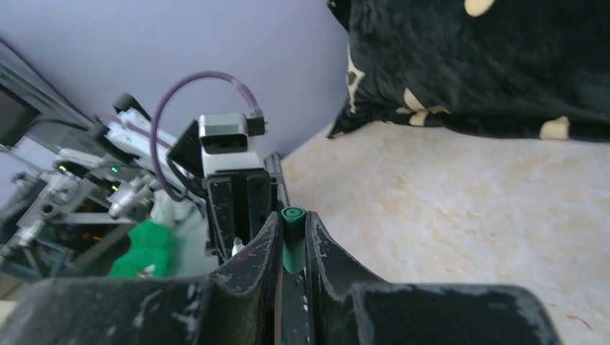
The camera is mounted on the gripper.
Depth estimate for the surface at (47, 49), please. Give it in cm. 66.0 cm
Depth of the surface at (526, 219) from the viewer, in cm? 42.4 cm
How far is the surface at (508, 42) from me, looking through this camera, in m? 0.414 m
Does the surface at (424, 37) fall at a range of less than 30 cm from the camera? no
